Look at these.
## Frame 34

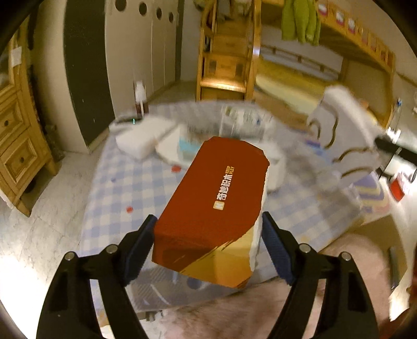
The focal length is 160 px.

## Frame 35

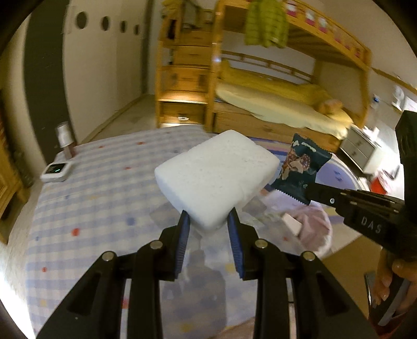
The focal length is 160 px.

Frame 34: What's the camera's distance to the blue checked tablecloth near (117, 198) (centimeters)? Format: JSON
{"value_cm": 19.1}
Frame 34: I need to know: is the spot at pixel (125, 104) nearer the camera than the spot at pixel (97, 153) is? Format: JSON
{"value": false}
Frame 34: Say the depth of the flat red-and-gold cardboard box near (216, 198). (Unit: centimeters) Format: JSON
{"value_cm": 12.5}
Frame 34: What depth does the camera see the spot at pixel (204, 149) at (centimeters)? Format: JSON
{"value_cm": 18.1}
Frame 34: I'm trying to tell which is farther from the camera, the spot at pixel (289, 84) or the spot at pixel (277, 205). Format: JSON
{"value": "spot at pixel (289, 84)"}
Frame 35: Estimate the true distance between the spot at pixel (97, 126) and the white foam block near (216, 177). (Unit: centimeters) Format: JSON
{"value_cm": 160.0}
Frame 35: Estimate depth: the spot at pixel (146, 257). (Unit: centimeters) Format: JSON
{"value_cm": 6.2}
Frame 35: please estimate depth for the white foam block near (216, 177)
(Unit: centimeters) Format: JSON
{"value_cm": 12.3}
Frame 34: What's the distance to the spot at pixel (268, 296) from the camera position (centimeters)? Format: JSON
{"value_cm": 11.3}
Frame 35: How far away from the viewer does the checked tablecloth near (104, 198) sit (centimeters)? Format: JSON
{"value_cm": 22.9}
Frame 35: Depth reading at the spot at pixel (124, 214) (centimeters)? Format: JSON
{"value_cm": 21.4}
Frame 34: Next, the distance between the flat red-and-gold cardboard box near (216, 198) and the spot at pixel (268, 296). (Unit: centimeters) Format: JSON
{"value_cm": 10.9}
